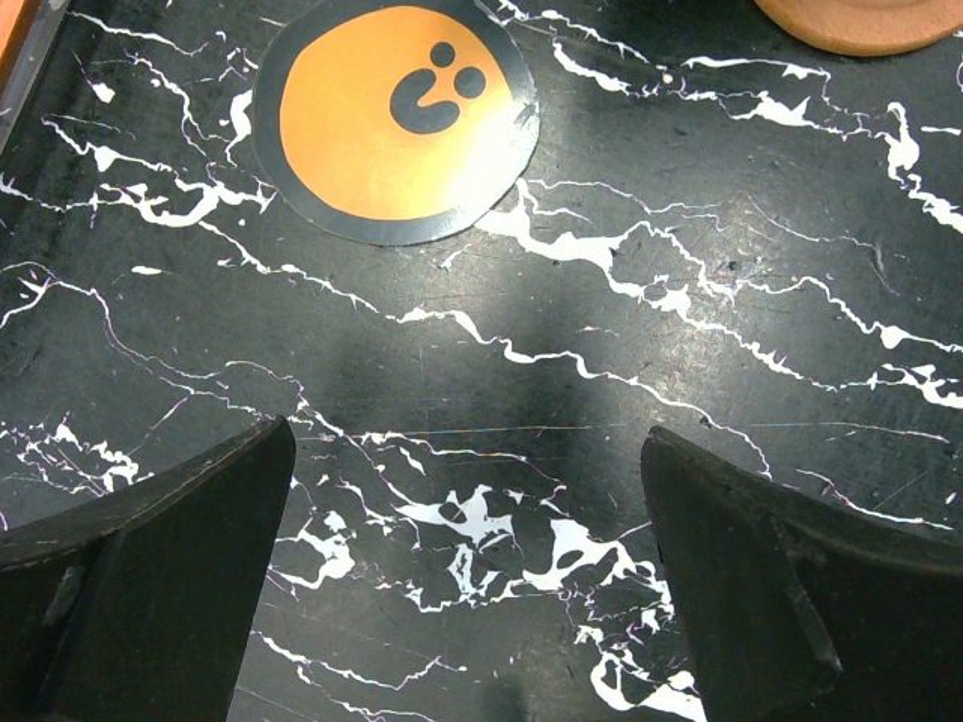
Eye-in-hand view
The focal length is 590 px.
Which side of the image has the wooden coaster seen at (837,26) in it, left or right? right
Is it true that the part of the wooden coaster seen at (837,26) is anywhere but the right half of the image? no
